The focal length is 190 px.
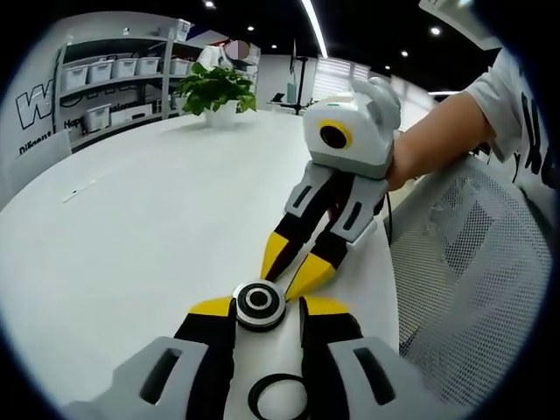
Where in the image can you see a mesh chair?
[472, 263]

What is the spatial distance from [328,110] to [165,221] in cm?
22.0

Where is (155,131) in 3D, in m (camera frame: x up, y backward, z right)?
(0.376, -0.659, -0.552)

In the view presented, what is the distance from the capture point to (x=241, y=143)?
0.531 m

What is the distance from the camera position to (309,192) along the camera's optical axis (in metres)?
0.172

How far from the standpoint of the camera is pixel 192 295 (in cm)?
14.0

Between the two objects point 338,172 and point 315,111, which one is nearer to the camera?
point 315,111

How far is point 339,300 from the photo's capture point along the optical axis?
0.507 ft

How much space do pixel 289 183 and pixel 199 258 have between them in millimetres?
216

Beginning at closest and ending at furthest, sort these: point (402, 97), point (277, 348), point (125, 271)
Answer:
point (277, 348) < point (125, 271) < point (402, 97)

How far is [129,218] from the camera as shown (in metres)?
0.201

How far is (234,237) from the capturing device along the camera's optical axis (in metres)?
0.207

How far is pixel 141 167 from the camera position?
335 millimetres

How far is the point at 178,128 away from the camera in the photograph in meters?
0.706

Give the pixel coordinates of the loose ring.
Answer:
(280, 396)

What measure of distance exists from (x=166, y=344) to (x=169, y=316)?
8.6 centimetres

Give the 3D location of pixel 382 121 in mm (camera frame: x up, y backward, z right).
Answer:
(74, -117, 86)

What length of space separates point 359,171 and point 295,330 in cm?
14.3

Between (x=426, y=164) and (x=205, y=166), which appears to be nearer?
(x=426, y=164)
